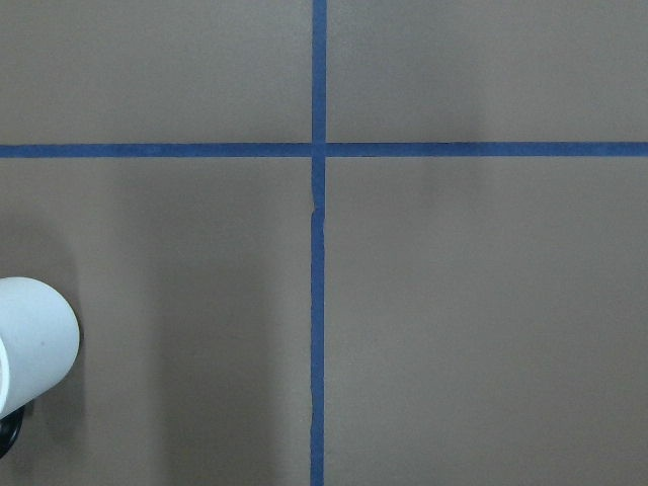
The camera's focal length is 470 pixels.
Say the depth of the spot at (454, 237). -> Looking through the camera, the spot at (454, 237) is about 34 cm away.
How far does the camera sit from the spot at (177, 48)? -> The spot at (177, 48) has a depth from the camera of 34 cm.
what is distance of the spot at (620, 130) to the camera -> The spot at (620, 130) appears at a camera distance of 33 cm.
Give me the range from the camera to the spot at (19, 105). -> From the viewpoint of this photo, the spot at (19, 105) is 34 cm away.
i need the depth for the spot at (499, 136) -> The depth at the spot at (499, 136) is 33 cm.
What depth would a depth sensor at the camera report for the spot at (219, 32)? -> The spot at (219, 32) is at a depth of 33 cm.
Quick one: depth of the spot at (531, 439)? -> From the viewpoint of this photo, the spot at (531, 439) is 35 cm away.
